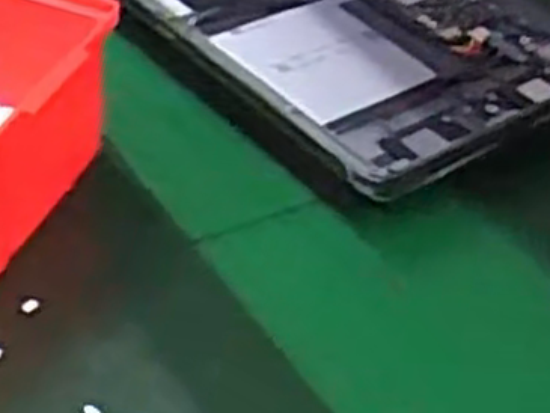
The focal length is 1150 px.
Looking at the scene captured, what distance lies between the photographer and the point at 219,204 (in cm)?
46.9

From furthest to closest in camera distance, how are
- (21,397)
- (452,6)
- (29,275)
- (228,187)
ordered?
(452,6)
(228,187)
(29,275)
(21,397)

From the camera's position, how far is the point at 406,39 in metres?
0.527

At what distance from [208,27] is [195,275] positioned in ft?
0.461

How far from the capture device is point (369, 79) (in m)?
0.492

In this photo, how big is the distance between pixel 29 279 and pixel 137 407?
67mm

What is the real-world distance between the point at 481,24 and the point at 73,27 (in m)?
0.208

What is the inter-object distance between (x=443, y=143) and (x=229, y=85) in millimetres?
95

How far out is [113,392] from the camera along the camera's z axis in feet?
1.174

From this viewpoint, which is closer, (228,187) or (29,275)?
(29,275)

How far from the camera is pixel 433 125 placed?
47.4 cm

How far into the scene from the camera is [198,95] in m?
0.500

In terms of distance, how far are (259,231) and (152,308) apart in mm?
79

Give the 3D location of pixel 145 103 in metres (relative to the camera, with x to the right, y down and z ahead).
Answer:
(-0.058, -0.046, 0.512)

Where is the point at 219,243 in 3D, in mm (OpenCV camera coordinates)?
(-22, 14, 450)

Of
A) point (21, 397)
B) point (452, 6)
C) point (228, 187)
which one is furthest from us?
point (452, 6)

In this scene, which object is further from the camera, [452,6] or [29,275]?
[452,6]

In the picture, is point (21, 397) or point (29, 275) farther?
point (29, 275)

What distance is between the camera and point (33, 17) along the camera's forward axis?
426mm

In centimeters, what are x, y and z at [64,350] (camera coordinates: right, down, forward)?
(-6.8, 4.6, 37.1)

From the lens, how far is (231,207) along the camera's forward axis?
466 mm

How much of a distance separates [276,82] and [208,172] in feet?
0.158

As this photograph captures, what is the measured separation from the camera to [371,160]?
0.450 metres
